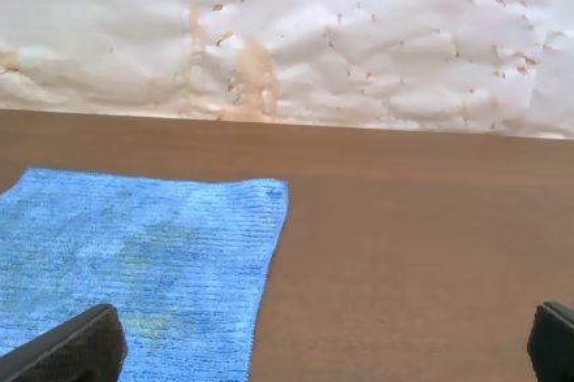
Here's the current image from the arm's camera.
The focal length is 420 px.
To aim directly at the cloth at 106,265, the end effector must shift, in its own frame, down.
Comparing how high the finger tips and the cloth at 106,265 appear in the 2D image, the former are lower.
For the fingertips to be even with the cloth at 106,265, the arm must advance 0.194 m.
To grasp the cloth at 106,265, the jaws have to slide left.
